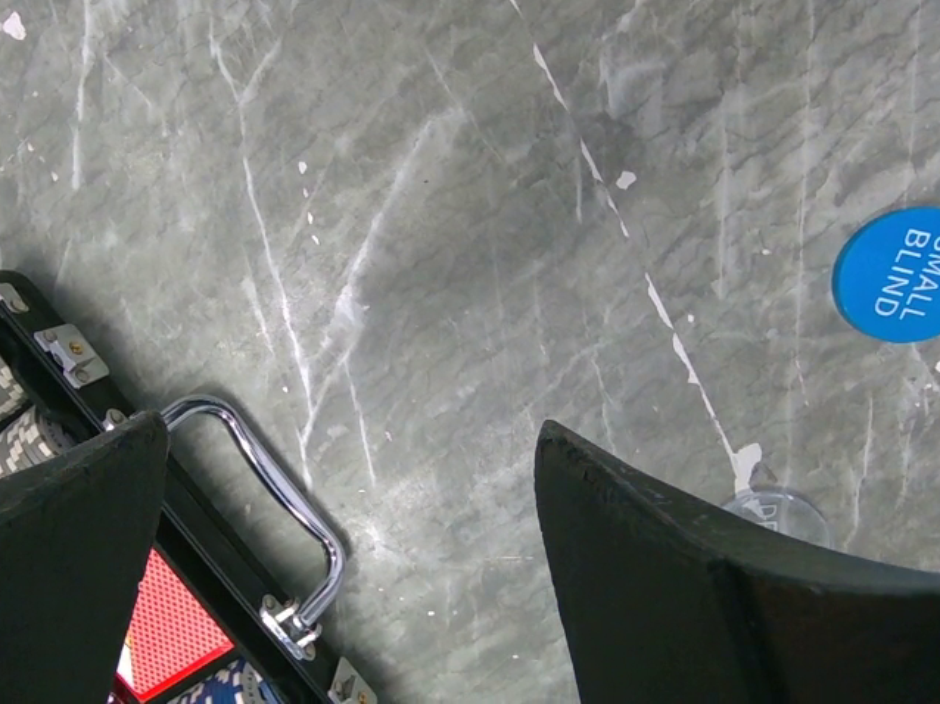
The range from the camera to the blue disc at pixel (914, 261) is 23.2 cm.
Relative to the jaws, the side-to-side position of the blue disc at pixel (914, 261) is 20.3 cm to the right.
